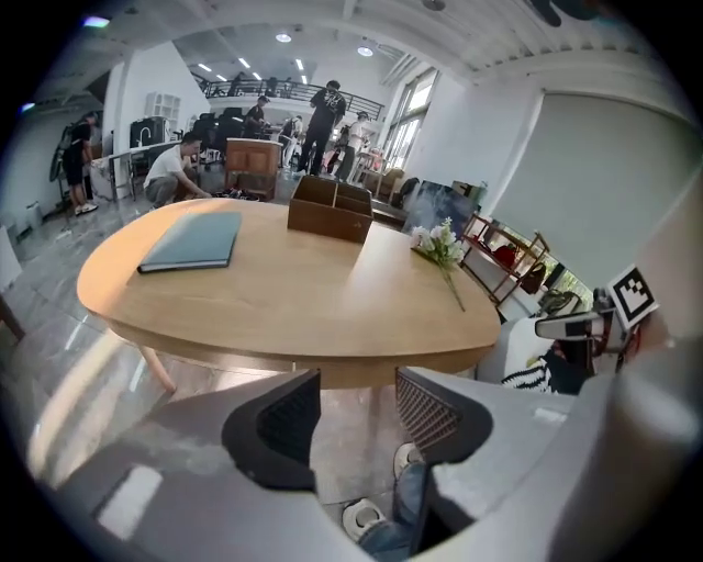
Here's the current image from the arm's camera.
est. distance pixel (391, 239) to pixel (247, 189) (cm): 219.9
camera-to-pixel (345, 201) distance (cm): 37.9
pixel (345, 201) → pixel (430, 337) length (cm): 34.8
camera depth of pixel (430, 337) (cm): 21.5
